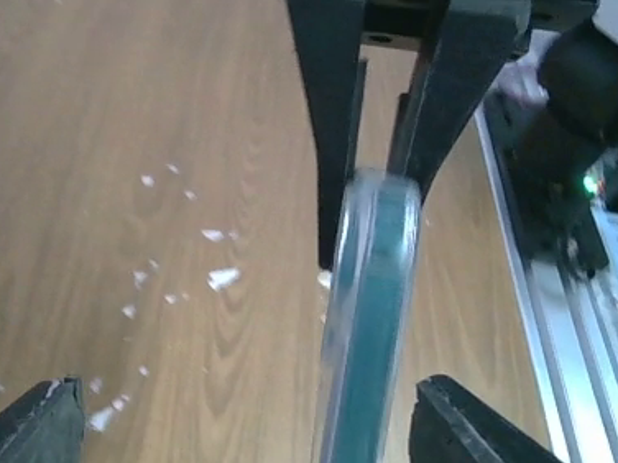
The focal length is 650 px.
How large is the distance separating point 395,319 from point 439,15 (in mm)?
80

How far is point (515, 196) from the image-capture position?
1.759ft

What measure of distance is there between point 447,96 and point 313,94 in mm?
32

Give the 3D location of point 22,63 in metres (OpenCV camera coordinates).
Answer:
(-0.223, -0.131, 0.473)

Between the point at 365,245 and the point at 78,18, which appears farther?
the point at 78,18

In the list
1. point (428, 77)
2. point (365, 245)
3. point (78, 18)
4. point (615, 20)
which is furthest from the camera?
point (78, 18)

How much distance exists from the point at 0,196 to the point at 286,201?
0.636 ft

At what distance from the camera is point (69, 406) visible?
0.09 m

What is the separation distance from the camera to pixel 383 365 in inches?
4.39

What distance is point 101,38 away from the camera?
20.48 inches

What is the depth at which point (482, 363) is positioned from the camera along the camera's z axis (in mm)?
428

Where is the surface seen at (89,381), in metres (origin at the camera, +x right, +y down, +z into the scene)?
(-0.117, 0.080, 0.338)

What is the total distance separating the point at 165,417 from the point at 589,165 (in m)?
0.38

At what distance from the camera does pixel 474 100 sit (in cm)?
15.6

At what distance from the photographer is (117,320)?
0.36 meters

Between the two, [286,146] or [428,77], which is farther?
[286,146]

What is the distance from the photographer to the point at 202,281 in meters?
0.40
